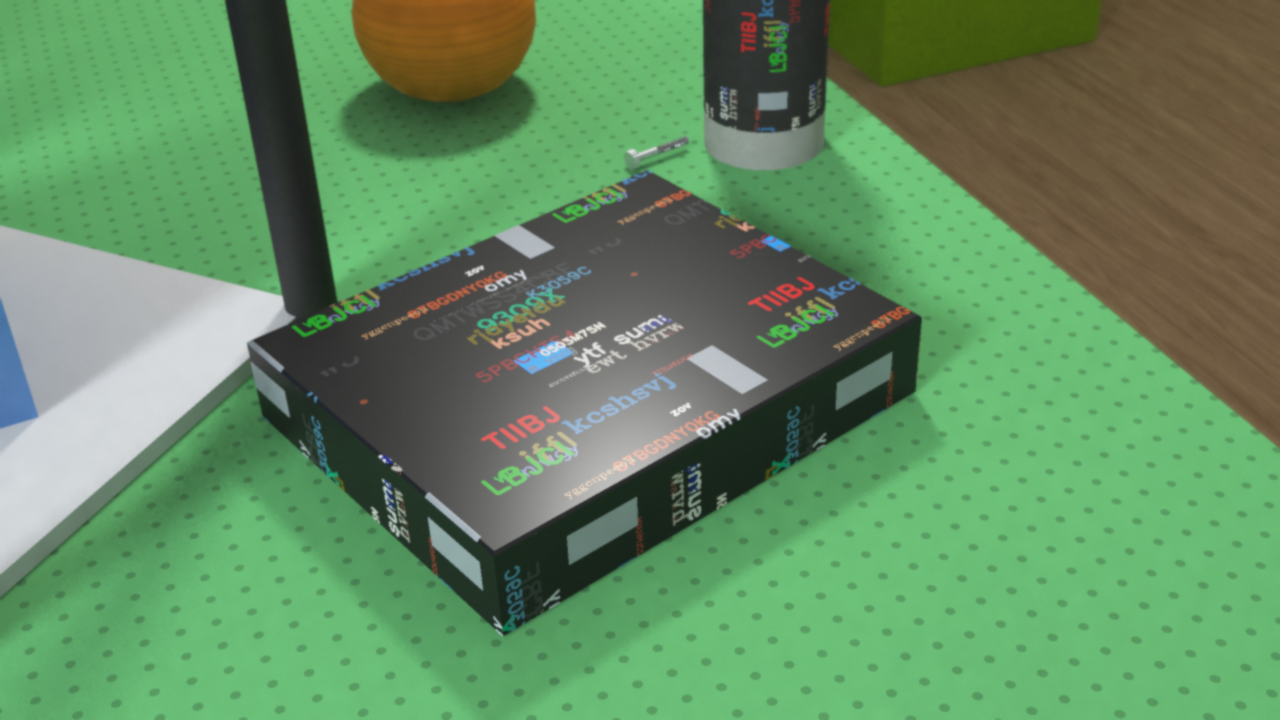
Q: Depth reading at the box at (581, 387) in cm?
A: 41.3 cm.
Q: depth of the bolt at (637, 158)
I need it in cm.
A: 56.5 cm.
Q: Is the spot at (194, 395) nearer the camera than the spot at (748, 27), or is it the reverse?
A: The spot at (194, 395).
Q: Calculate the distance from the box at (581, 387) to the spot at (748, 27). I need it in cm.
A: 18.0 cm.
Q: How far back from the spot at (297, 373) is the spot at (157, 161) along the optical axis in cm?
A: 16.4 cm.
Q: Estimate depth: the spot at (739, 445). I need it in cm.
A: 40.6 cm.
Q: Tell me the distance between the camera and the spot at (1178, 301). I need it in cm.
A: 159.5 cm.
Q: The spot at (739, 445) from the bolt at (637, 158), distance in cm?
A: 18.8 cm.
